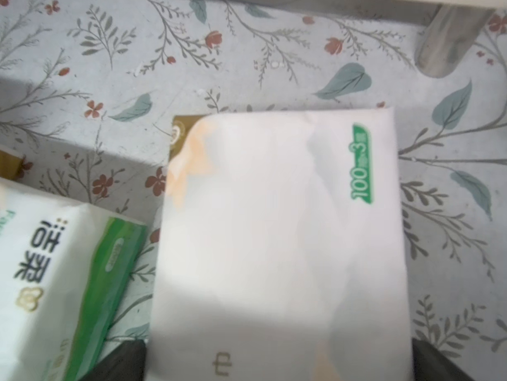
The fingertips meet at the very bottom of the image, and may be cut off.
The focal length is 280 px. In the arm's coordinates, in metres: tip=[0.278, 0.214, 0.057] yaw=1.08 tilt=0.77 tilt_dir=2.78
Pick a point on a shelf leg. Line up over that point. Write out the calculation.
Shelf leg: at (444, 42)
Going straight down, the gripper lands at: (287, 339)
Offset right in the picture ≈ 0.084 m
Offset up in the picture ≈ 0.136 m
Picture right, in the arm's axes = (cos(yaw), sin(yaw)) = (cos(1.08), sin(1.08)) = (0.471, 0.882)
Picture up, in the arm's axes = (-sin(yaw), cos(yaw)) = (-0.882, 0.471)
Move = offset right × picture right + offset up × picture up = 0.084 × (0.471, 0.882) + 0.136 × (-0.882, 0.471) = (-0.080, 0.138) m
Target = tip + move = (0.278, 0.214) + (-0.080, 0.138) = (0.198, 0.352) m
Length of the move = √((-0.080)² + 0.138²) = 0.160 m
Already lined up (within 0.02 m)? 0.160 ≥ 0.02, so no
